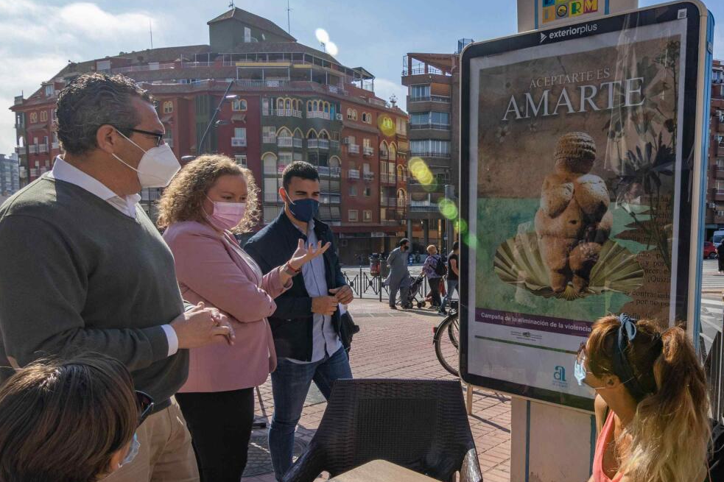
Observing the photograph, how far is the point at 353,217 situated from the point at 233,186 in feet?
167

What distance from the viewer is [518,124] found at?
272 cm

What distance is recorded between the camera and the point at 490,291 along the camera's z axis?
114 inches

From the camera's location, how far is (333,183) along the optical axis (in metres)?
52.5

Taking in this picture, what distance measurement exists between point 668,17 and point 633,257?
1.03m

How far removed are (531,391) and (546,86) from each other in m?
1.57

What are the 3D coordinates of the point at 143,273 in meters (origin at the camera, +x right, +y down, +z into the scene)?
(-0.72, 0.11, 1.73)

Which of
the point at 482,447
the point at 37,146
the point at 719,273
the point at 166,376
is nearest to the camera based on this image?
the point at 166,376

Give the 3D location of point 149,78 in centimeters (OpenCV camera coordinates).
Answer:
(-2102, -1605, 5267)

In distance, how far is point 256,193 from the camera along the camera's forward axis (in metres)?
3.22

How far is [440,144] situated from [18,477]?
2097 inches

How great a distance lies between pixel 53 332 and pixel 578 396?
2.29 meters

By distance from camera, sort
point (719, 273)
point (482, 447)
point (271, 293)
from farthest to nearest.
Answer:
point (719, 273)
point (482, 447)
point (271, 293)

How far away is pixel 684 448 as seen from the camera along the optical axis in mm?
1627

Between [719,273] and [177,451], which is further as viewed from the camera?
[719,273]

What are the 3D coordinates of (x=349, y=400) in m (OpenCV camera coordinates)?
(-0.06, 0.82, 2.67)

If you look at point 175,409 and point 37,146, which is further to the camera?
point 37,146

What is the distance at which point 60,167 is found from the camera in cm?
174

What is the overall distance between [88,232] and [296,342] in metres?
1.55

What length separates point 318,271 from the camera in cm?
320

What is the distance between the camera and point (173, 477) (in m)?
1.94

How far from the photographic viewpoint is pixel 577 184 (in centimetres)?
251

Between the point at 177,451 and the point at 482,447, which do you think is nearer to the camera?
the point at 177,451
